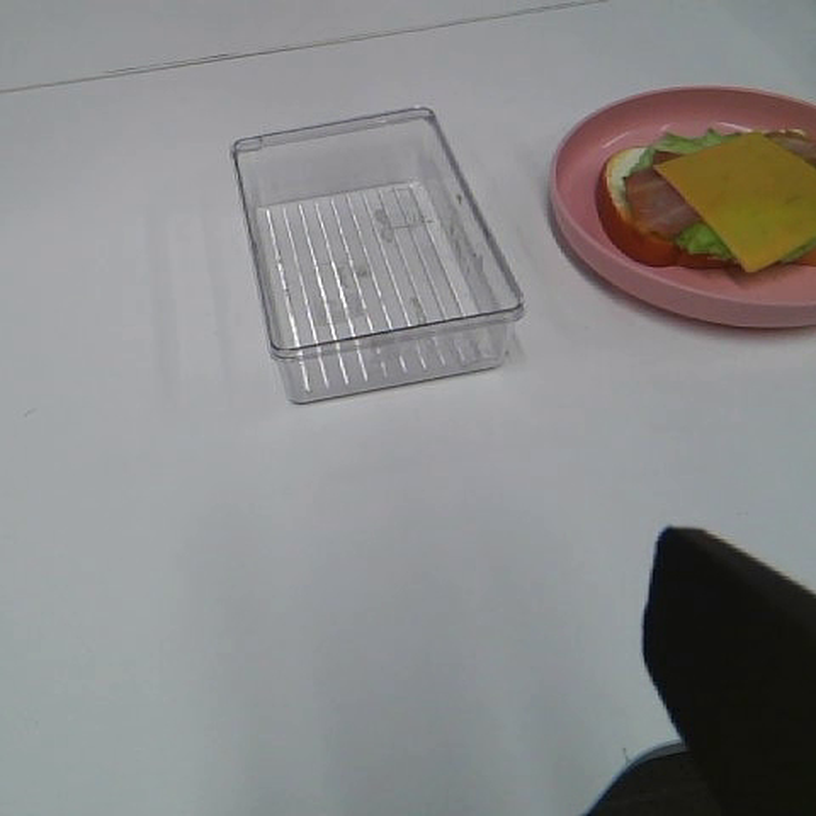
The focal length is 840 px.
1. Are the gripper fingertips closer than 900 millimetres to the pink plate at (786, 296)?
Yes.
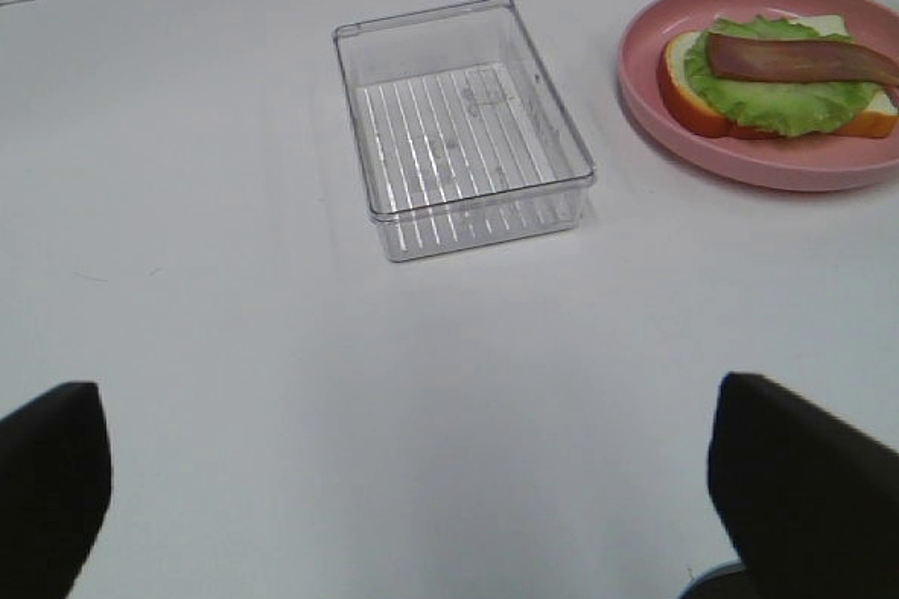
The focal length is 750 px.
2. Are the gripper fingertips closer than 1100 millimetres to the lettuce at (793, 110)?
Yes.
